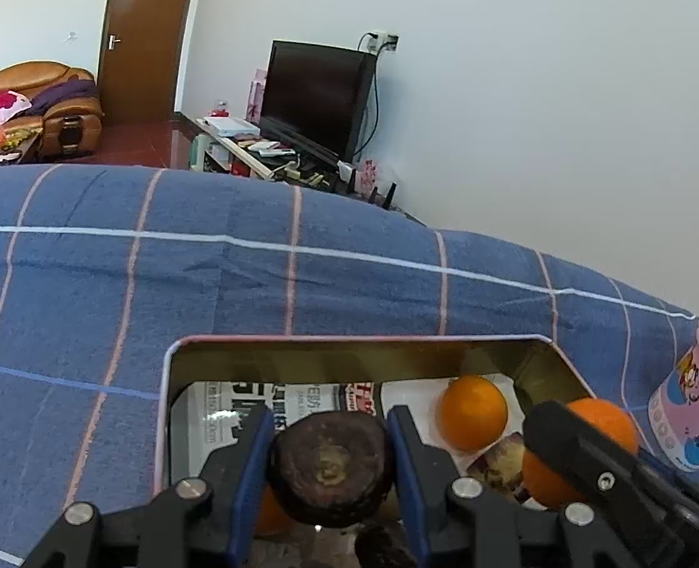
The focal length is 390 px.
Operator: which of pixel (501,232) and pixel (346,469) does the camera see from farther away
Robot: pixel (501,232)
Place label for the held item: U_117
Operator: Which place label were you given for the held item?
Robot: U_117
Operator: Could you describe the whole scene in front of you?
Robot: My gripper is holding a round, dark purple-brown fruit over an open metal tin lined with newspaper, with orange fruits in and around it. The tin sits on a blue checked cloth. Behind it are a black screen on a cluttered stand, a brown leather armchair and a brown door.
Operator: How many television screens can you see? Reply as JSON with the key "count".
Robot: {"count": 1}
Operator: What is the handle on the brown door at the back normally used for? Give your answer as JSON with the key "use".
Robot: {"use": "opening and closing the door"}
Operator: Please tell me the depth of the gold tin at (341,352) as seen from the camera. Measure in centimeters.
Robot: 16
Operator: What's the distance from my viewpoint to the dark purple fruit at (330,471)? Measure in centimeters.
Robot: 9
